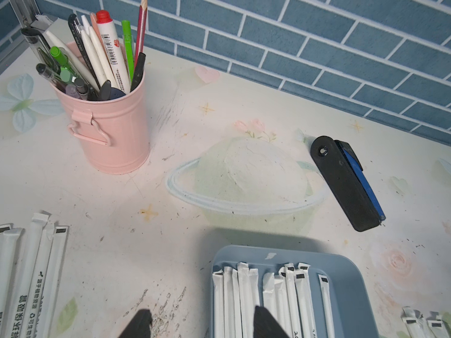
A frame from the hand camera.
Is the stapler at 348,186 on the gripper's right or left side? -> right
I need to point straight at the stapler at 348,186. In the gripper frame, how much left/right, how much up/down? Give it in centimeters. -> 23.5 right, then 4.7 down
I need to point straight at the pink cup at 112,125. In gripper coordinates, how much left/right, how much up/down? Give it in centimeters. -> 9.4 left, then 5.1 up
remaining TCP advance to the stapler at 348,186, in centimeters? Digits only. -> 23.3
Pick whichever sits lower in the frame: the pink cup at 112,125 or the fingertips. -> the fingertips
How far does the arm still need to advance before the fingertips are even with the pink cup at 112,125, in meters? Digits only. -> 0.162
